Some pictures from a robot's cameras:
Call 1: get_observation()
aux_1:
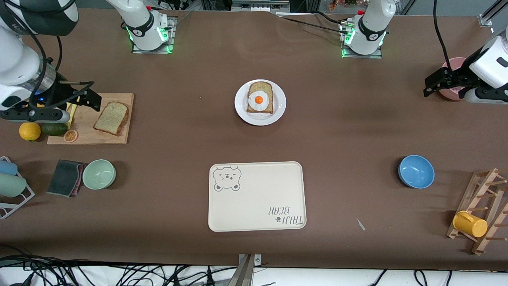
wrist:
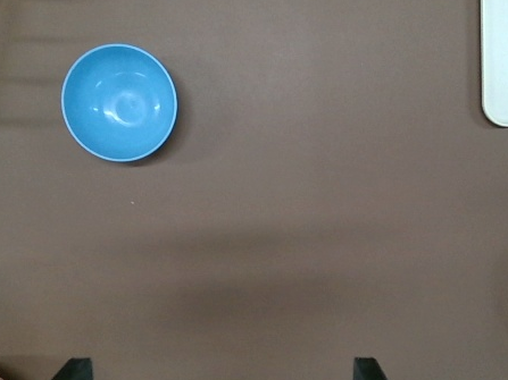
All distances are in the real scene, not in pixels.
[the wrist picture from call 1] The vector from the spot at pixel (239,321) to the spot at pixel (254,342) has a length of 0.038 metres.
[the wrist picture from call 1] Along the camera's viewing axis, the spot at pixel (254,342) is 0.603 metres out.
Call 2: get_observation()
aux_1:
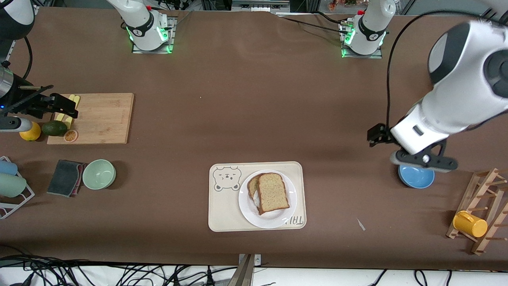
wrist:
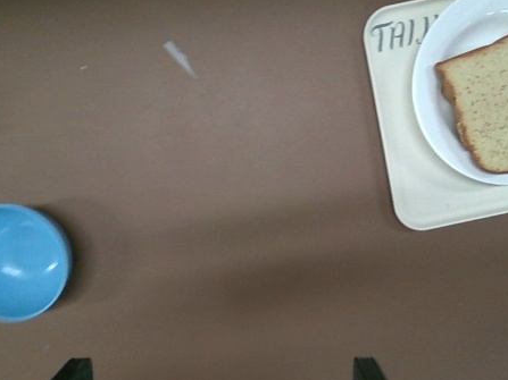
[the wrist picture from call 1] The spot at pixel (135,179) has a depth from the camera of 0.576 metres.
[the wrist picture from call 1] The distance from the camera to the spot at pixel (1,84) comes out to 0.561 metres.
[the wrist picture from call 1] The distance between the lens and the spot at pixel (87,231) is 0.584 metres.
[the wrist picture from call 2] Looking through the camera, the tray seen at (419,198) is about 0.532 metres away.
